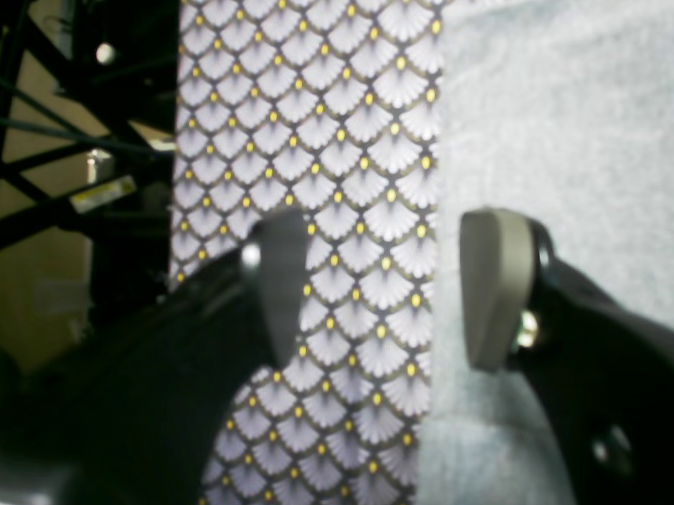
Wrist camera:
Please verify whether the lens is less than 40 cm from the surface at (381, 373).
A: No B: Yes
B: Yes
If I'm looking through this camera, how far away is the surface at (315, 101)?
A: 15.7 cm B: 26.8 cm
B: 26.8 cm
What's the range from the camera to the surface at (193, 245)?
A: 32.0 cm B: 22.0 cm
A: 32.0 cm
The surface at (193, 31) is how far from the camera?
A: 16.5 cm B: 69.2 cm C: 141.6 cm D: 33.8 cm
D: 33.8 cm
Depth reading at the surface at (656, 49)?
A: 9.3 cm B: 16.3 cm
B: 16.3 cm
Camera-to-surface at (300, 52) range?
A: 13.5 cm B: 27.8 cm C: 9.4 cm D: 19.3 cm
B: 27.8 cm
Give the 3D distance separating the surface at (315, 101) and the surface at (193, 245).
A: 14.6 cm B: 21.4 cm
A: 14.6 cm
